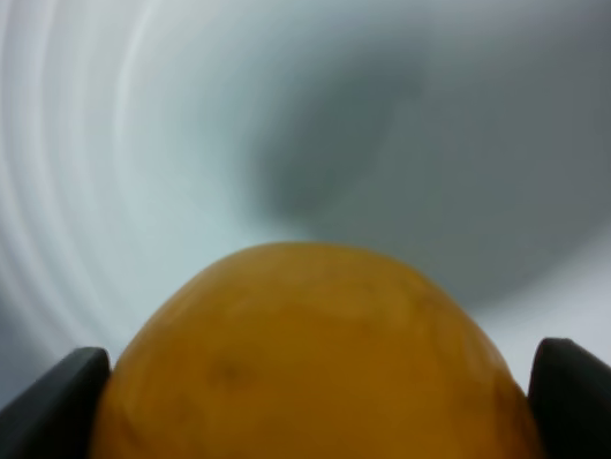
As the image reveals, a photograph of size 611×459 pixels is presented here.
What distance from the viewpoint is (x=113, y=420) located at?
99 millimetres

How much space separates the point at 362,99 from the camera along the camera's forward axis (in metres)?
0.161

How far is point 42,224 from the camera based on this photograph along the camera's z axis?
0.167 m

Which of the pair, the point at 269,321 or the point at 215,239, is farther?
the point at 215,239

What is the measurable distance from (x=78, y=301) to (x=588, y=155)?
13.0 centimetres

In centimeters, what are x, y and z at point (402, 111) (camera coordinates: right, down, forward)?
(2.3, -2.7, 16.2)

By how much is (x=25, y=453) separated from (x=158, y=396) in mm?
17

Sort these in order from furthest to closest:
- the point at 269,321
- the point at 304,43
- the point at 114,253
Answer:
the point at 114,253 → the point at 304,43 → the point at 269,321

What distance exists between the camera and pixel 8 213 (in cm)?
16.2

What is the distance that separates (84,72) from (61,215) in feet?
0.118

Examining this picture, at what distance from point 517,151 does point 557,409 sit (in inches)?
2.86

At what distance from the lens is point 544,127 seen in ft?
0.541

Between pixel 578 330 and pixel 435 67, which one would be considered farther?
pixel 578 330

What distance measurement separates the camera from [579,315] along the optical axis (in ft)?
0.612

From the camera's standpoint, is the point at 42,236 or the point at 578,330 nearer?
the point at 42,236

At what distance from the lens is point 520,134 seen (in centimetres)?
16.6

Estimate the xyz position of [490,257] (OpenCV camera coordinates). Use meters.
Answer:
(0.048, 0.007, 0.182)

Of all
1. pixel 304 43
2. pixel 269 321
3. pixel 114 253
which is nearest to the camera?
pixel 269 321

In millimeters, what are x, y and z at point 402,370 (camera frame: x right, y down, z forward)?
(13, 19, 96)

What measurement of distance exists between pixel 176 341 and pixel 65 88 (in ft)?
0.259

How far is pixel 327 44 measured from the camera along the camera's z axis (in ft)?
0.504

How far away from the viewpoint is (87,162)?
0.536ft
